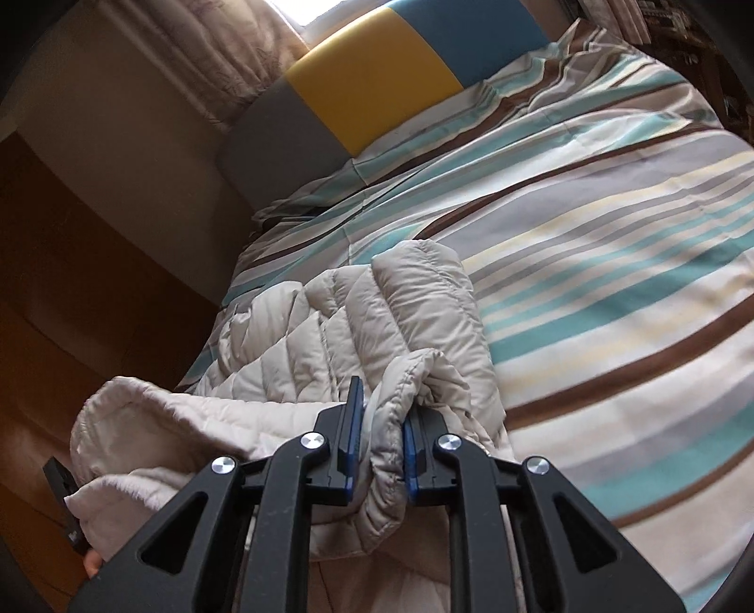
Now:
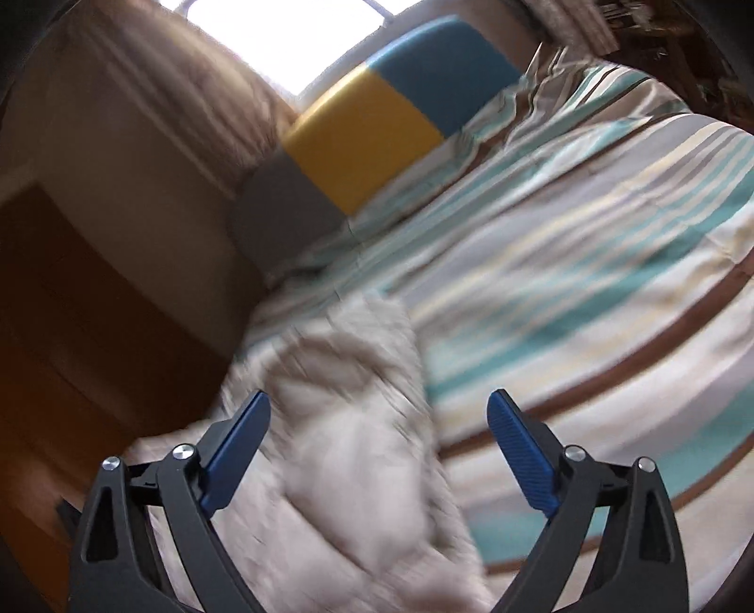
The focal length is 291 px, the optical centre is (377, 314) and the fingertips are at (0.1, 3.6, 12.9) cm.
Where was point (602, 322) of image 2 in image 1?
[656, 307]
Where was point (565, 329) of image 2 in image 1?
[625, 306]
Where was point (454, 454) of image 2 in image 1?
[520, 426]
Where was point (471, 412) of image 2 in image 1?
[533, 378]
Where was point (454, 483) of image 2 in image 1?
[523, 456]
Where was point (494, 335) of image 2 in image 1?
[553, 300]
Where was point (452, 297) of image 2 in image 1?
[503, 253]
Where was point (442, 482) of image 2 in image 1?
[512, 454]
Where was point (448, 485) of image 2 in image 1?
[517, 458]
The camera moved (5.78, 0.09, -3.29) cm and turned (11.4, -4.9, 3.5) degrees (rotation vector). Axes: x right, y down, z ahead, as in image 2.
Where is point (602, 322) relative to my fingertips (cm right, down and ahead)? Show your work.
Match in image 1: (656, 307)
Lens distortion: too large to triangulate
Depth by eye ~ 14.2 cm
Right of the camera ~ 14.0 cm
Down from the camera ~ 0.5 cm
Offset = (right, down, depth) - fingertips = (14.0, 0.5, 14.2) - (0.1, 3.6, 12.9) = (13.9, -3.1, 1.3) cm
Would closing now pinch that exact spot? no
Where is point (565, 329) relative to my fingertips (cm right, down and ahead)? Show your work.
Match in image 1: (625, 306)
Lens distortion: too large to triangulate
Depth by eye ~ 16.2 cm
Right of the camera ~ 12.3 cm
Down from the camera ~ 1.0 cm
Offset = (right, down, depth) - fingertips = (12.3, 1.0, 16.2) - (0.1, 3.6, 12.9) = (12.2, -2.6, 3.3) cm
Would closing now pinch that exact spot? no
